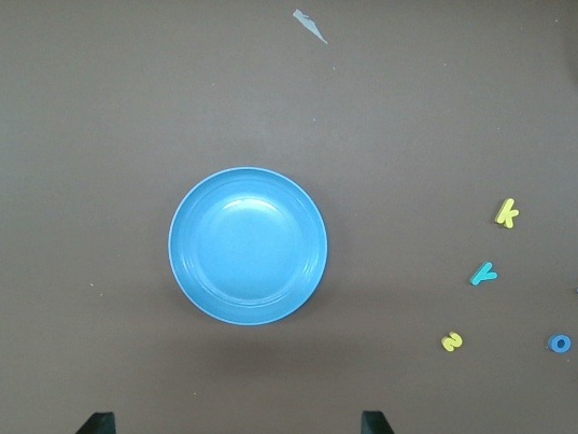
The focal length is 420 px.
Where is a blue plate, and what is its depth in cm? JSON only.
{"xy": [247, 232], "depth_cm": 53.6}
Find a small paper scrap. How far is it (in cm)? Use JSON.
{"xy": [304, 18], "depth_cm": 50.4}
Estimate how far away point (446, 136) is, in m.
0.519
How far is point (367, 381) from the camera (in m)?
0.566
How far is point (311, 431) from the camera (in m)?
0.578
